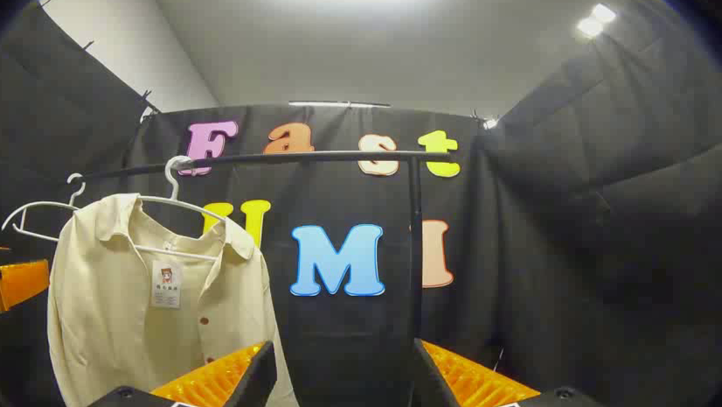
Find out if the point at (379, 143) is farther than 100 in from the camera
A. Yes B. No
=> B.
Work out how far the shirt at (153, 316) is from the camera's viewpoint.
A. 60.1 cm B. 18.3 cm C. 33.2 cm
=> C.
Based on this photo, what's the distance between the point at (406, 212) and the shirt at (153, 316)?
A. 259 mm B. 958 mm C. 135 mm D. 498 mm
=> B.
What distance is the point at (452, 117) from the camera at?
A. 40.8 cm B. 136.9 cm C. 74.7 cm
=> B.
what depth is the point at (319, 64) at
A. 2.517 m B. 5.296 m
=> A.
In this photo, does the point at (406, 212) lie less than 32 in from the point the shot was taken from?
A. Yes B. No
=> B.
